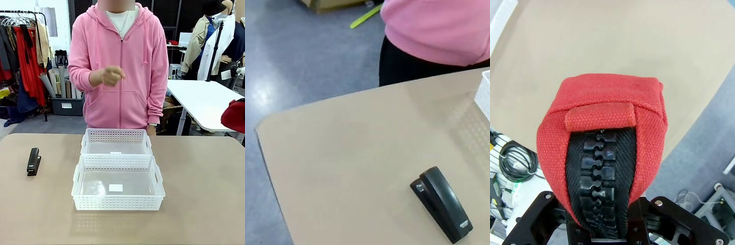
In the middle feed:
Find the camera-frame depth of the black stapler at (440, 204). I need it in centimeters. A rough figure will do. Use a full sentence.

Along the camera's viewing axis, the black stapler at (440, 204) is 47 cm out.

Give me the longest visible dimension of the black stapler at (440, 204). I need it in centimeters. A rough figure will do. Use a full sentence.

The longest measurement of the black stapler at (440, 204) is around 11 cm.

